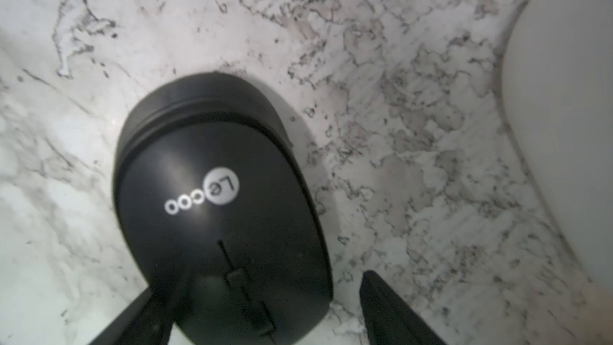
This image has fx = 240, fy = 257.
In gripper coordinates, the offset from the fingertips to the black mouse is 1.8 centimetres to the left, 4.4 centimetres up and 0.6 centimetres back.
